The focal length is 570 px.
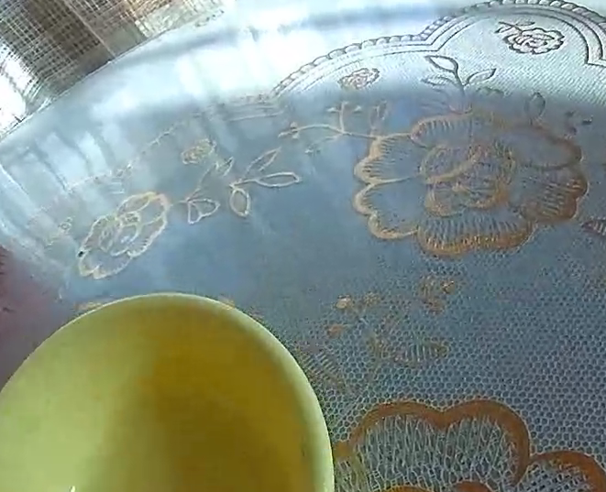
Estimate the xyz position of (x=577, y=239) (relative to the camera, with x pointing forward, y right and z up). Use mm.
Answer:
(176, 92, 7)

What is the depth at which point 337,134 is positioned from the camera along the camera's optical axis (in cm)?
26.0

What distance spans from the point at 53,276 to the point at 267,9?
0.265 meters

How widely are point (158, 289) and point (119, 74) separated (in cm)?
28.2

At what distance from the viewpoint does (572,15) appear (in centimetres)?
27.7

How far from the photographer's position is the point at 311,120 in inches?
10.89

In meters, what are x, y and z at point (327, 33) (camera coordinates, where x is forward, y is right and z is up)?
(0.344, 0.016, 0.139)

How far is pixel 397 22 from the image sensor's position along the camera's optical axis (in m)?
0.324

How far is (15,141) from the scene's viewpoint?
0.456 metres

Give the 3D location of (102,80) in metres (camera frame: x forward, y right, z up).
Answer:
(0.453, -0.166, 0.153)

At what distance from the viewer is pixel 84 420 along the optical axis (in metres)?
0.161

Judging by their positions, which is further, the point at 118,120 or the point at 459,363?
the point at 118,120

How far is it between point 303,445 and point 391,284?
0.084 metres

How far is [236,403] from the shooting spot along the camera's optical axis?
15.4 centimetres

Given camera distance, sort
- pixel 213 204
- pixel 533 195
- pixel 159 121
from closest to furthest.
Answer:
pixel 533 195, pixel 213 204, pixel 159 121

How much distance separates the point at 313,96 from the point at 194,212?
90 millimetres

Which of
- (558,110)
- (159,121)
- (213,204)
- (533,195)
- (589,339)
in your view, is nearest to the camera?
(589,339)

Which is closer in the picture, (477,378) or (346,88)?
(477,378)

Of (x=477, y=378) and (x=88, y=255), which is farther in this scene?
(x=88, y=255)

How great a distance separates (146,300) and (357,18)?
26.2cm

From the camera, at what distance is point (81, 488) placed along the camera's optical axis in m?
0.156

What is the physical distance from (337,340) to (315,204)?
69 mm

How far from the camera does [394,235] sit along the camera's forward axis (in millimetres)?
204
